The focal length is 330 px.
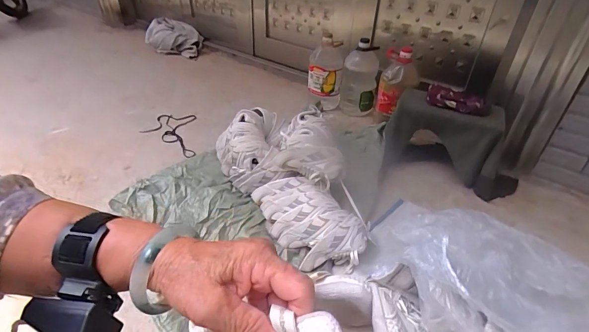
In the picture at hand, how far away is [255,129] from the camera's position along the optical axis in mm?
1148

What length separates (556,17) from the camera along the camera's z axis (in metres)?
1.033

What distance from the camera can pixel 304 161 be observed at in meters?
0.955

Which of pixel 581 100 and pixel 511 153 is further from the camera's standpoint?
pixel 511 153

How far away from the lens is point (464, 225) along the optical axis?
69.0 cm

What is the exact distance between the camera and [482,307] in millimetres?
557

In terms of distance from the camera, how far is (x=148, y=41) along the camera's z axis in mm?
2378

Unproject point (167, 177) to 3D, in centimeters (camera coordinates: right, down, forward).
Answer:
(-43.7, 3.8, 112.3)

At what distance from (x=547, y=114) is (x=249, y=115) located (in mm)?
1062

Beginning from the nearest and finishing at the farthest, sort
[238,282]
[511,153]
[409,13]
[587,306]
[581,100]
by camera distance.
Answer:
1. [238,282]
2. [587,306]
3. [581,100]
4. [511,153]
5. [409,13]

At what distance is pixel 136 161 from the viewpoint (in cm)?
136.5

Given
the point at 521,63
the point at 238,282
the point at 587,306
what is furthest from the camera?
the point at 521,63

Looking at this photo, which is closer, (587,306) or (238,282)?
(238,282)

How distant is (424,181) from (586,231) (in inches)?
20.12

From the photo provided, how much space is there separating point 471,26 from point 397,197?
0.813m

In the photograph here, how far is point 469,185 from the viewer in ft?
3.781

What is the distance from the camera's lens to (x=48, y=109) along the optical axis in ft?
5.410

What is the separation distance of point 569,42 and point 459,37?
41.8 centimetres

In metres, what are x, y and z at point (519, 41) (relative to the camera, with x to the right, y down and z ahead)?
(0.838, -0.464, 1.217)

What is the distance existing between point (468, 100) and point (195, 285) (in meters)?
1.173

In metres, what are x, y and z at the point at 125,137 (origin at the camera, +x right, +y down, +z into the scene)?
(-0.751, -0.125, 1.454)

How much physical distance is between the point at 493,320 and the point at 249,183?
0.750 metres

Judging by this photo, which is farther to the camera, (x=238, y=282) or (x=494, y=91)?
(x=494, y=91)
